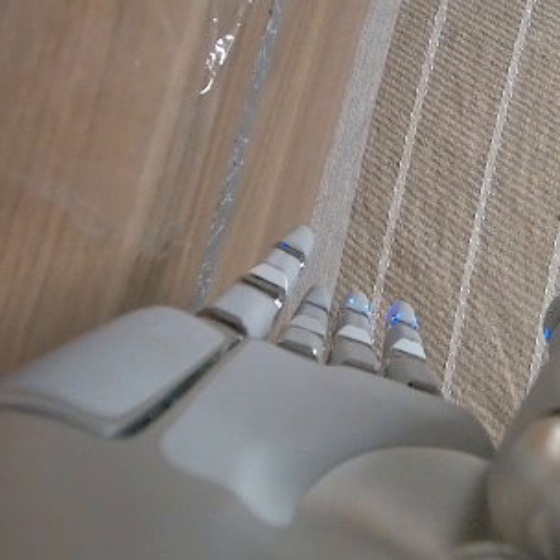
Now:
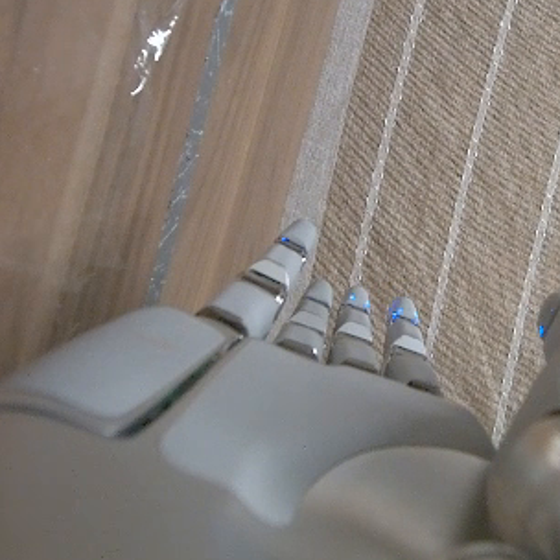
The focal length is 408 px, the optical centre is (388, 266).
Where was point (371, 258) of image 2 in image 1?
[393, 271]
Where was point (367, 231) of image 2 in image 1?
[389, 243]
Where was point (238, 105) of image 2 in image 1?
[276, 118]
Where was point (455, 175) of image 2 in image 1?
[474, 189]
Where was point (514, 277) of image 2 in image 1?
[535, 287]
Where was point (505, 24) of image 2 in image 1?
[519, 45]
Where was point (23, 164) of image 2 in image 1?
[112, 151]
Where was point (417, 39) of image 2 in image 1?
[435, 61]
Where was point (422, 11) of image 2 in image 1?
[439, 36]
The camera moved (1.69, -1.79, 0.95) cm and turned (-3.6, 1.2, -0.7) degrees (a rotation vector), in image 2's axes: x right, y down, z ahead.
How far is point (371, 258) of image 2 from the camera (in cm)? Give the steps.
Same point in image 1: (393, 271)
Lens distortion: small
Corrected for the turn = (393, 271) rotated by (3.6, -1.2, 0.7) degrees = (385, 245)
Parallax in x = 385 - 371 = 14 px
Pixels from centre = 385 - 388 = -3 px
Depth = (focal length * move right - pixels from centre * move ahead) / parallax = (408 * 1.69 - (-3) * 0.95) / 14 = (689.52 - (-2.85)) / 14 = 692.37 / 14 = 49.5 cm
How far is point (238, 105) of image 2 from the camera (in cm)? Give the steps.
Same point in image 1: (276, 118)
Lens distortion: small, but non-square pixels can throw off triangulation
Depth by eye ≈ 28.5 cm
